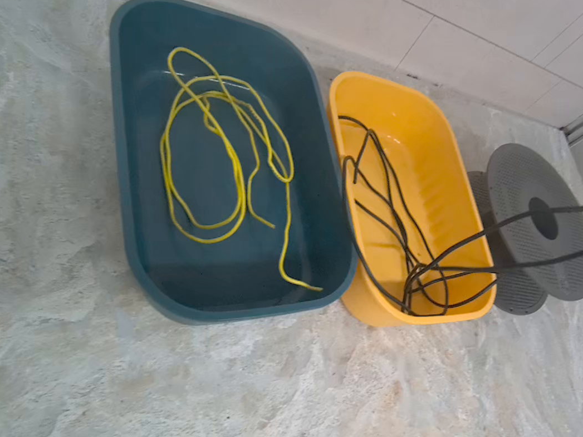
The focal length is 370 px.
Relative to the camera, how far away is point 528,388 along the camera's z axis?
396 mm

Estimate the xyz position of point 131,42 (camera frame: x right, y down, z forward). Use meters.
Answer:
(-0.121, -0.126, 0.324)

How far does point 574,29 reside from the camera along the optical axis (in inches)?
21.21

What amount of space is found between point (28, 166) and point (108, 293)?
0.10 meters

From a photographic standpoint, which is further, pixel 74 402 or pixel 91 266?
pixel 91 266

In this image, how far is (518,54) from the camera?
0.57 metres

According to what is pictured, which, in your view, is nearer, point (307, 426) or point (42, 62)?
point (307, 426)

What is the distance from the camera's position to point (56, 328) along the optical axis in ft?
0.84

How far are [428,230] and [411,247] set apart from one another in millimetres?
38

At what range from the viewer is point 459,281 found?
0.38m

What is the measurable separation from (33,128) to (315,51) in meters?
0.31

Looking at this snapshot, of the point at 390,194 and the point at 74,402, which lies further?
the point at 390,194

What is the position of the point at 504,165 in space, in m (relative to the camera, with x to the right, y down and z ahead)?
(0.263, -0.060, 0.438)

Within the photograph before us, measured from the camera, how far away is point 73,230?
28.8 cm

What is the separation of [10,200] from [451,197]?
392 millimetres

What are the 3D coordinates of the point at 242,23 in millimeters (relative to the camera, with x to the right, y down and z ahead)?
(-39, -155, 349)

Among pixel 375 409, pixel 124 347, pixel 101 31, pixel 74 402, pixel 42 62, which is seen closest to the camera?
pixel 74 402

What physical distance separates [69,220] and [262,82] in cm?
20.9

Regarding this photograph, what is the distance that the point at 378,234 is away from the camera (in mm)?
397

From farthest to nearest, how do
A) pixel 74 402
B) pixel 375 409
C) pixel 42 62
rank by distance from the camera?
pixel 42 62 → pixel 375 409 → pixel 74 402

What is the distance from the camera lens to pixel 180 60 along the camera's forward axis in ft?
1.19

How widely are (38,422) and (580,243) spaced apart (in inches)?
22.67

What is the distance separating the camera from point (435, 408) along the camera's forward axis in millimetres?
337
